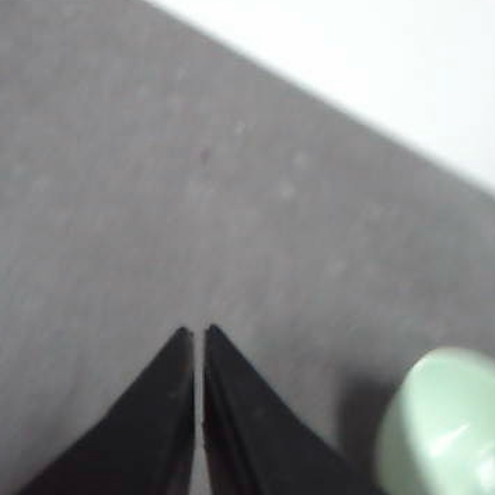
How far sideways must you move the gripper to be aligned with the green bowl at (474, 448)? Report lengths in cm.

14.9 cm right

Looking at this photo, what's the depth of the green bowl? Report lengths in cm.

~34.9 cm

